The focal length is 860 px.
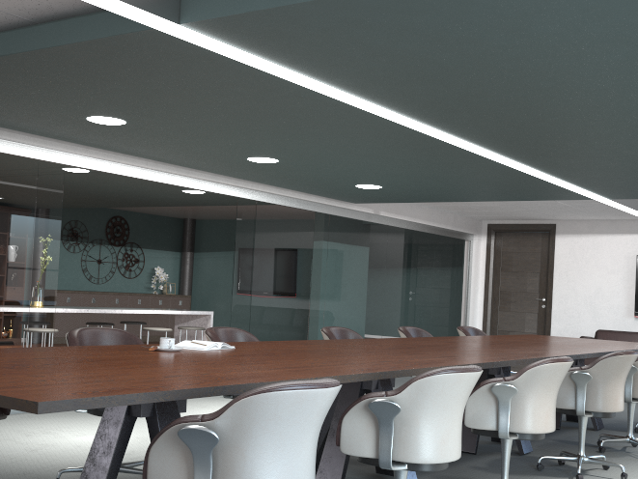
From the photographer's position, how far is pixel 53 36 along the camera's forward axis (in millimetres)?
3893

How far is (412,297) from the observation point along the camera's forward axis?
11.1 metres

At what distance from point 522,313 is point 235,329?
25.3 ft

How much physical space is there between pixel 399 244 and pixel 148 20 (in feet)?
25.2

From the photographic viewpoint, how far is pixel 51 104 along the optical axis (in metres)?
5.17

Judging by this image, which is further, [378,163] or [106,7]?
[378,163]

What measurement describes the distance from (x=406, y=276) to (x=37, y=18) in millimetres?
7519

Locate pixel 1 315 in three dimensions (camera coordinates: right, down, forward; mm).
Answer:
(-2282, 547, 6196)

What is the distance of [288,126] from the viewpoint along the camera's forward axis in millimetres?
5391

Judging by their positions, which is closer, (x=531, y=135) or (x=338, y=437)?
(x=338, y=437)

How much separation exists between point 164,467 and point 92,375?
18.8 inches

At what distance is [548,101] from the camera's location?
14.3 ft

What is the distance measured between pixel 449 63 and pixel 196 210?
413 inches

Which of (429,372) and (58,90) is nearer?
(429,372)

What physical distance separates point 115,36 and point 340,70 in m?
1.01

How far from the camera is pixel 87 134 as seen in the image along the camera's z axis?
6.15 metres

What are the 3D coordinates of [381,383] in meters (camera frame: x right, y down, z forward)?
(0.33, 0.75, 4.44)

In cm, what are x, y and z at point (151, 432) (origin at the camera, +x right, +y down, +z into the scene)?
(-62, 71, 314)

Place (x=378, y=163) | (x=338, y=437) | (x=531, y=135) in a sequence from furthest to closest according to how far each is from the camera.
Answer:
(x=378, y=163)
(x=531, y=135)
(x=338, y=437)

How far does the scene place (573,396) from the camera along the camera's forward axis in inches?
195

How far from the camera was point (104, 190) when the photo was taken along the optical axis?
990 cm

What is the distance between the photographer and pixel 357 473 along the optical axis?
4762mm

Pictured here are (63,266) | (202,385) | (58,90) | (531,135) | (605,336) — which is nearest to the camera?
(202,385)
